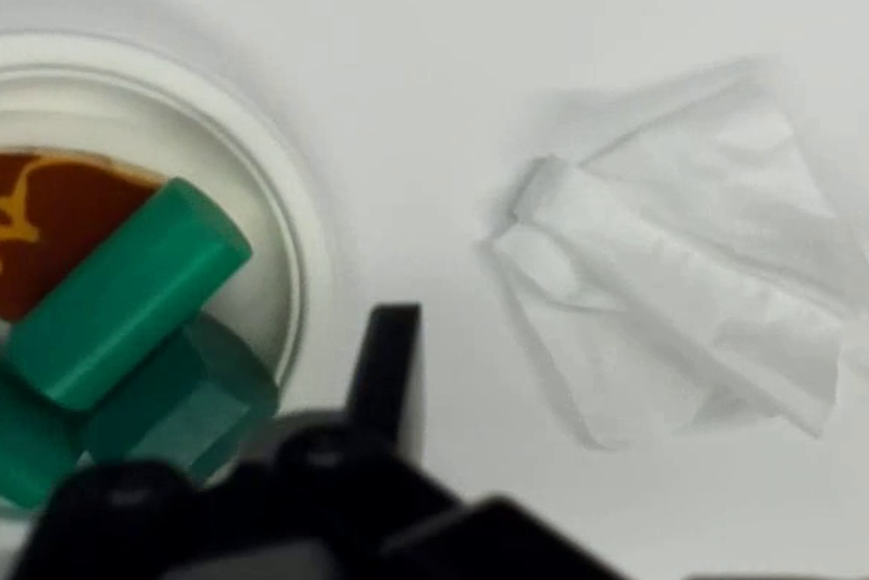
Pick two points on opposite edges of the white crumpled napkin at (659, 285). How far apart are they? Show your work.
Actual size: about 10.6 cm
Endpoints: (531, 349), (833, 200)
Apparent size = sqrt((833 - 531)^2 + (349 - 200)^2) = 337 px
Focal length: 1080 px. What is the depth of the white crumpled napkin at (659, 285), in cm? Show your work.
Distance from the camera = focal length * actual size / apparent size = 1080 * 10.6 / 337 = 34.0 cm
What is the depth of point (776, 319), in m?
0.32
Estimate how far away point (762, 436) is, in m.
0.37
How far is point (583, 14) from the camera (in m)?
0.33
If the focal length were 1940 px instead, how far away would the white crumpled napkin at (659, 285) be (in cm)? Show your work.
Distance from the camera = focal length * actual size / apparent size = 1940 * 10.6 / 337 = 61.0 cm
